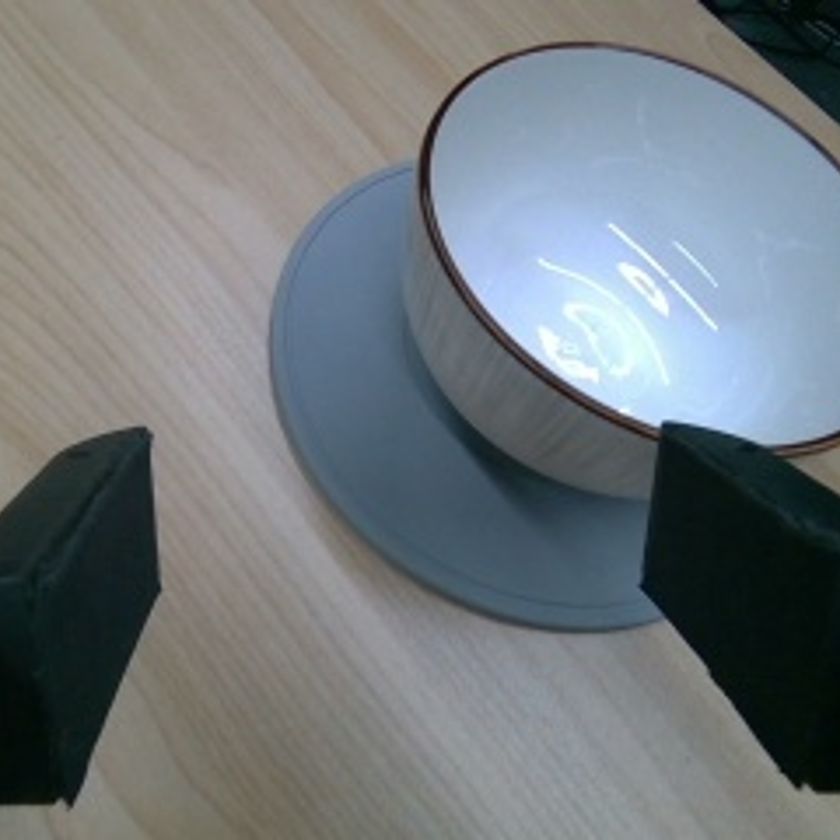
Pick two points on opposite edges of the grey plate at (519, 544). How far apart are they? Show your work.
Actual span ≈ 13.3 cm
Opposite edges: (301, 239), (573, 629)
Apparent span = √((573 - 301)² + (629 - 239)²) = 475 px
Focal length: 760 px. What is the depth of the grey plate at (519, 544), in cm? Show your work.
Distance = focal length · actual span / apparent span = 760 · 13.3 / 475 = 21.3 cm
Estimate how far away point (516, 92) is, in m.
0.181
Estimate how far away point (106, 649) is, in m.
0.081
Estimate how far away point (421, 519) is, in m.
0.196
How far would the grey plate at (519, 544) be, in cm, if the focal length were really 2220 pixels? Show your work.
Distance = focal length · actual span / apparent span = 2220 · 13.3 / 475 = 62.2 cm
